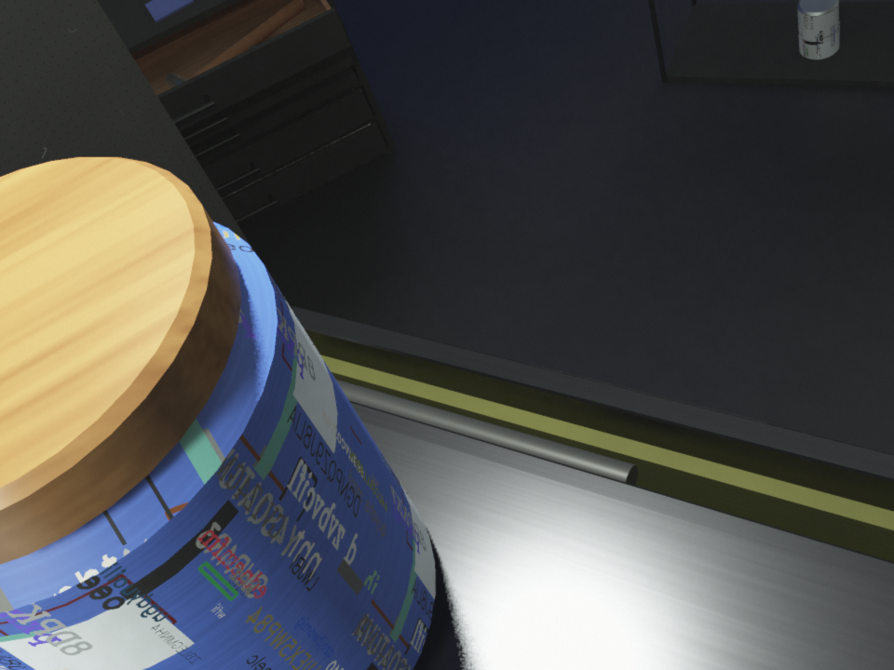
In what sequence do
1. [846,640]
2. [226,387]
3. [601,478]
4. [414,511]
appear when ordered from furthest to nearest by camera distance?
[601,478] → [414,511] → [846,640] → [226,387]

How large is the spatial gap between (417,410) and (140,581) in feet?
0.706

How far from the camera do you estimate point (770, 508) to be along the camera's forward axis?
1.429 ft

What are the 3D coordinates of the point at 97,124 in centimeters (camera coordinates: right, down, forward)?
(-29.2, -17.6, 87.2)

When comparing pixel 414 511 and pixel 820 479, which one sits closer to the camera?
pixel 414 511

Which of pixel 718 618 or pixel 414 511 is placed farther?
pixel 414 511

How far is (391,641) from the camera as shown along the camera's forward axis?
0.223 metres

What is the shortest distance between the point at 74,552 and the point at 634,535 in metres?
0.134

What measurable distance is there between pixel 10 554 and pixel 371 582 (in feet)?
0.254

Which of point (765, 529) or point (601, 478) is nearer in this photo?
point (765, 529)

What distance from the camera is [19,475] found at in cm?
14.7

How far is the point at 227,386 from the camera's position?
16.9 cm

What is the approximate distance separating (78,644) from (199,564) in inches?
0.92

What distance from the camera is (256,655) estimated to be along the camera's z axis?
7.48 inches

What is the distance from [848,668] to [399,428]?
13.7cm

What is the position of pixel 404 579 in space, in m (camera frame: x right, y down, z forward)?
(-0.009, 0.053, 0.226)

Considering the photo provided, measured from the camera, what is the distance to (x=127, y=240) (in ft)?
0.571

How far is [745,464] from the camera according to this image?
0.433 meters

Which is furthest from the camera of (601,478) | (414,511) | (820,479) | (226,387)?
(820,479)

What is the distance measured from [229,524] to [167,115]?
2.616 feet

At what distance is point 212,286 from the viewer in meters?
0.166

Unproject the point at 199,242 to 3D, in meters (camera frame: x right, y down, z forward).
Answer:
(-0.040, -0.015, 0.169)

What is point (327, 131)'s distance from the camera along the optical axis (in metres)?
2.148
